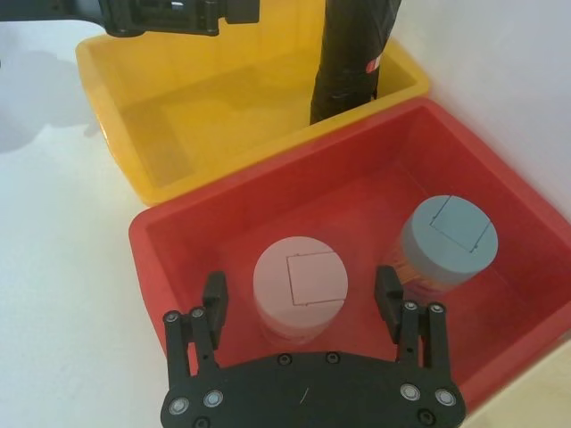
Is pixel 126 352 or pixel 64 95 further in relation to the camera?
pixel 64 95

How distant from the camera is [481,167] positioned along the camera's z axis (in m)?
0.244

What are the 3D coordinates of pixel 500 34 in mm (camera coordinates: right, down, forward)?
(138, -117, 225)

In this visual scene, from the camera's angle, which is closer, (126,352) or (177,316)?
(177,316)

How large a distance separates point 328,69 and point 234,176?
108mm

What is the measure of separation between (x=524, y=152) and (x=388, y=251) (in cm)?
11.5

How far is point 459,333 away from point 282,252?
6.08 inches

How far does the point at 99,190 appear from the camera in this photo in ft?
0.965

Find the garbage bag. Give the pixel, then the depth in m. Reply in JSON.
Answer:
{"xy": [351, 50], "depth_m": 0.236}

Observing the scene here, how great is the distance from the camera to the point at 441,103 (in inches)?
11.31

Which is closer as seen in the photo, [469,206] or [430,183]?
[469,206]

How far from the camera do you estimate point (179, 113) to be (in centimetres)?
33.9

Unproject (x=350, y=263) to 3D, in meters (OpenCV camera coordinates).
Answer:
(0.049, 0.039, 0.271)

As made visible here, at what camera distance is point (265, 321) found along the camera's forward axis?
19.1cm

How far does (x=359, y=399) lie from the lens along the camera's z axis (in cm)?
10.2

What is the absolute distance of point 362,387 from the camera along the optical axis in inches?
4.17

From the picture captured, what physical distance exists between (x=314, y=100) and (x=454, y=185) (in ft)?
0.431

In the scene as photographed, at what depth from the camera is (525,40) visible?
21.3 cm
